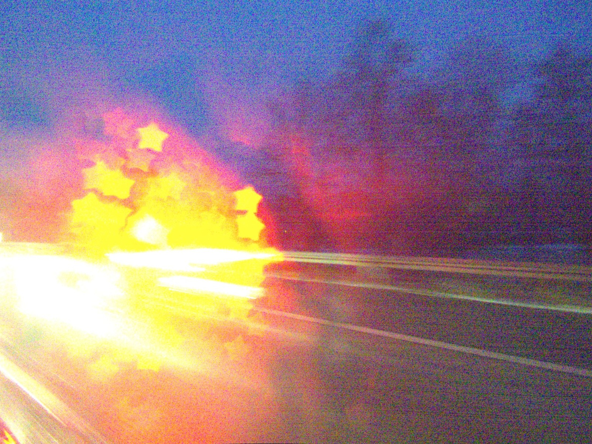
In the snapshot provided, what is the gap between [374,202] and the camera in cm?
2467

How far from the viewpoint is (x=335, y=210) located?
91.5 feet

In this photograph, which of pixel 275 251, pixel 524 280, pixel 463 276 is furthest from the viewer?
pixel 463 276

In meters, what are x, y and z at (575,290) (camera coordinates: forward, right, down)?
(7.13, 5.07, 1.21)

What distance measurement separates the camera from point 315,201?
3098cm

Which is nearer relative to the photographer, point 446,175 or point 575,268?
point 575,268

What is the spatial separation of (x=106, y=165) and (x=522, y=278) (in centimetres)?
6253

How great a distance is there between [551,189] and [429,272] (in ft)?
120

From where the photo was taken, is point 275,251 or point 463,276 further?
point 463,276

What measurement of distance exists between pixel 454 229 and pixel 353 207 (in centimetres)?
706

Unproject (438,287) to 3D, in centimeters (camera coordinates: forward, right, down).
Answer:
(869, 323, 146)

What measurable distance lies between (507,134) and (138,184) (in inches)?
2002

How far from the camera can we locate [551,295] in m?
7.55

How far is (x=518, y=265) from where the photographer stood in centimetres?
768

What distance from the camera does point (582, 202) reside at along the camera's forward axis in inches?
1266

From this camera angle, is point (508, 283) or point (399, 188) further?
point (399, 188)

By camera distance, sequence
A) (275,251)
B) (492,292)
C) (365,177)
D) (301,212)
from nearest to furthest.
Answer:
(275,251) < (492,292) < (365,177) < (301,212)

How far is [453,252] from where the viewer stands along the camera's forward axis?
841 cm

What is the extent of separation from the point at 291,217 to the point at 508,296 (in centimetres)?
2762

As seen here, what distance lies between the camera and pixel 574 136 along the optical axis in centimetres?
3252

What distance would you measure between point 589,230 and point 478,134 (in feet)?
49.6

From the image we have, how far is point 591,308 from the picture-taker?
6709mm

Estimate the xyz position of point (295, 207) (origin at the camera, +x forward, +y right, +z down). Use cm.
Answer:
(3113, -8, -117)
